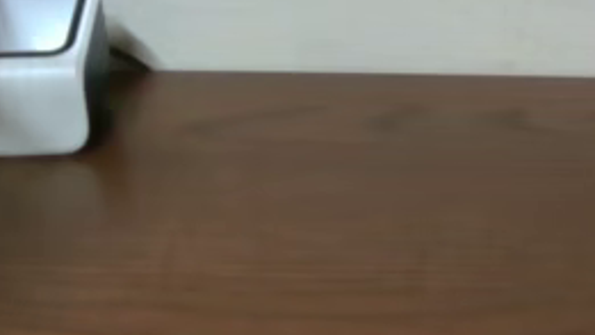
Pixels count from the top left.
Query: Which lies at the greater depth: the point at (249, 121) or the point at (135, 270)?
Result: The point at (249, 121) sits farther back.
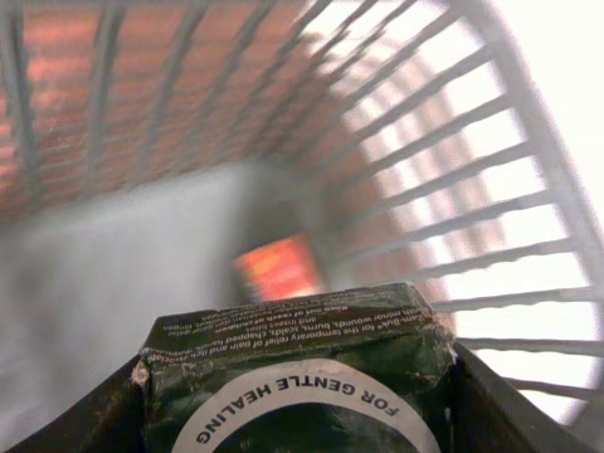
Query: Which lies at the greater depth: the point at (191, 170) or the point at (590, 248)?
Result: The point at (191, 170) sits farther back.
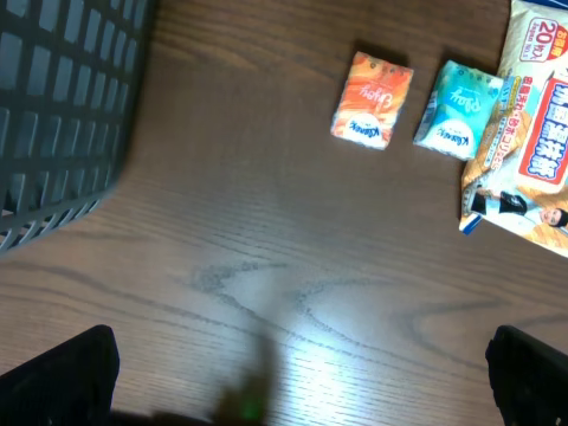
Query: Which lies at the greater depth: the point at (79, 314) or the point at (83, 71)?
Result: The point at (79, 314) sits farther back.
